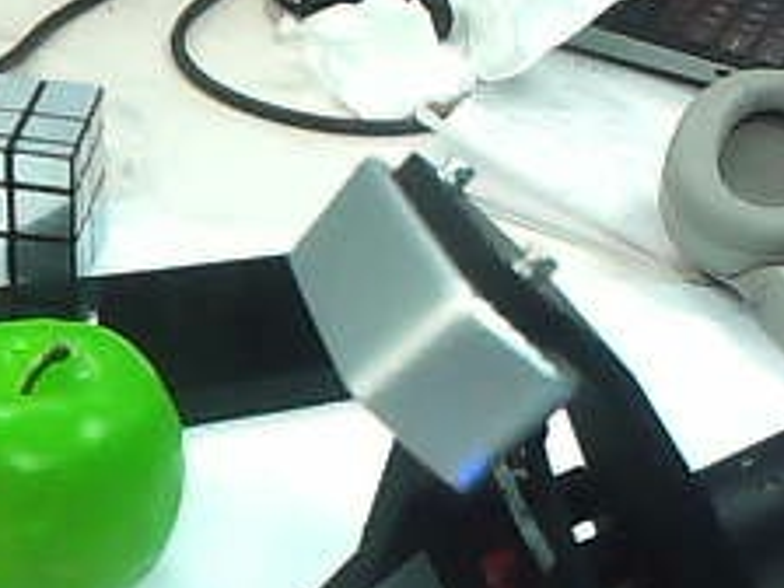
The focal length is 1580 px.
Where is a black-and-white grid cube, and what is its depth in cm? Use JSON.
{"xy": [1, 166], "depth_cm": 52.3}
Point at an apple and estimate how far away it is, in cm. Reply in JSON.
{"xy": [26, 439], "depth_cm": 38.1}
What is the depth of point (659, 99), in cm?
74.8
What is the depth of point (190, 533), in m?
0.47
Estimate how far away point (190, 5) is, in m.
0.77
